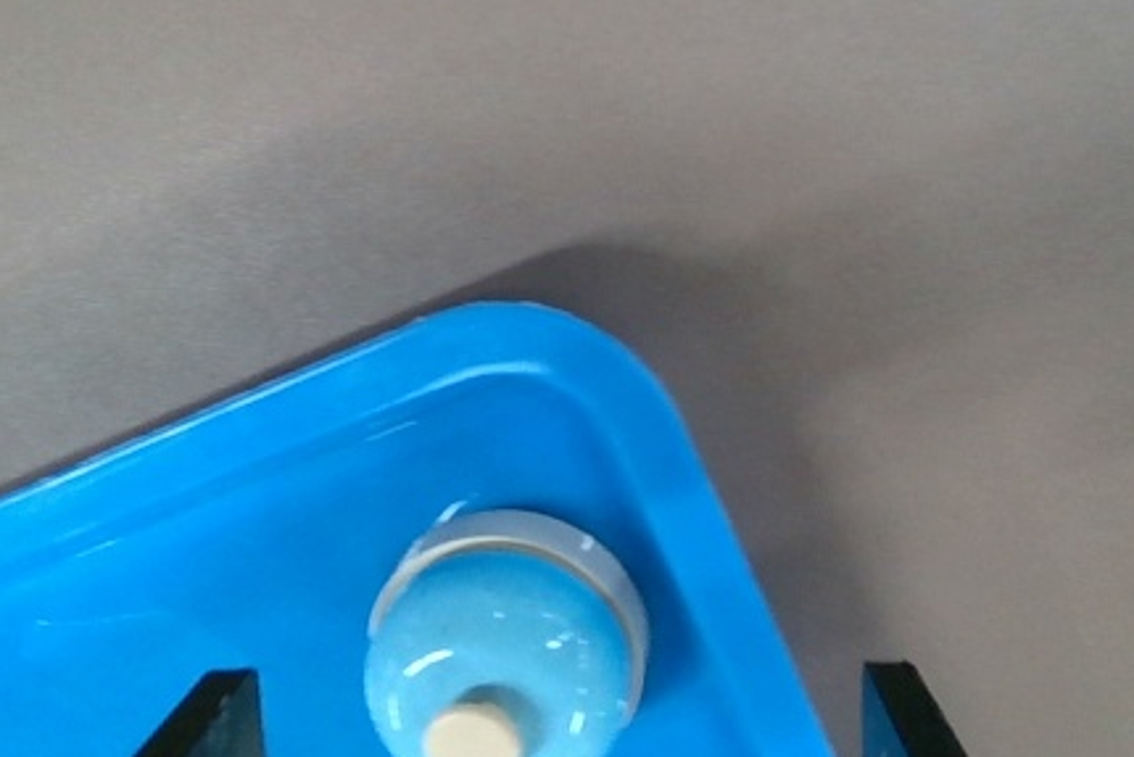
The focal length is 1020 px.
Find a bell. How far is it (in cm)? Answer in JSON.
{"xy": [505, 658], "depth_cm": 20.9}
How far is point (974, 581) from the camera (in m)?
0.231
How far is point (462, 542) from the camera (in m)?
0.229
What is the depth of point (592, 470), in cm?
23.2
